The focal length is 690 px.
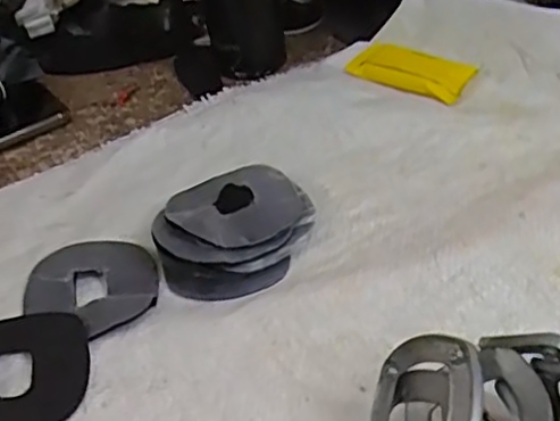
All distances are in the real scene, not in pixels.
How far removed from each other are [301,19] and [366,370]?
0.42 metres

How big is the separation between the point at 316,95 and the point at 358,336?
0.813 ft

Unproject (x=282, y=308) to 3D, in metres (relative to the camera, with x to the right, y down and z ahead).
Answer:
(0.001, 0.055, 0.383)

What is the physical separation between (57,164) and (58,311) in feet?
0.55

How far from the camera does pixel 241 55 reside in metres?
0.60

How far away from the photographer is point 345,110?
53.2cm

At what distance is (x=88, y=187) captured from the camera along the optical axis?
1.616 feet

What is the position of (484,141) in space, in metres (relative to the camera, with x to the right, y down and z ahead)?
(0.145, -0.049, 0.489)

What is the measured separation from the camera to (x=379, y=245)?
1.368ft

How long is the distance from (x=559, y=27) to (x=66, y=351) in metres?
0.44

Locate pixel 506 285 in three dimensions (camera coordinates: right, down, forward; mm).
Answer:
(122, 40, 371)

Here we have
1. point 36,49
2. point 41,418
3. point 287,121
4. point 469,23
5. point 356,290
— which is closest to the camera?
point 41,418

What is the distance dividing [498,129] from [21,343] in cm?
35.1

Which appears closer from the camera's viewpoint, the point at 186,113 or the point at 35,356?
the point at 35,356

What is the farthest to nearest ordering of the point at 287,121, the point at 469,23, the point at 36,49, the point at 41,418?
1. the point at 36,49
2. the point at 469,23
3. the point at 287,121
4. the point at 41,418

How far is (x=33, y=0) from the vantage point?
67.4 cm

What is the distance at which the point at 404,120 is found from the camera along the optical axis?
0.52 meters

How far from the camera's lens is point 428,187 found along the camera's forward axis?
1.508 feet

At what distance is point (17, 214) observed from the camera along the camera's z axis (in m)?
0.48

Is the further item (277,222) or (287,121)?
(287,121)

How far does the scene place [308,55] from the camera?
632 millimetres

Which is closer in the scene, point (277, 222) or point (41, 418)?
point (41, 418)

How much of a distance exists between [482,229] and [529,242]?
0.03 m
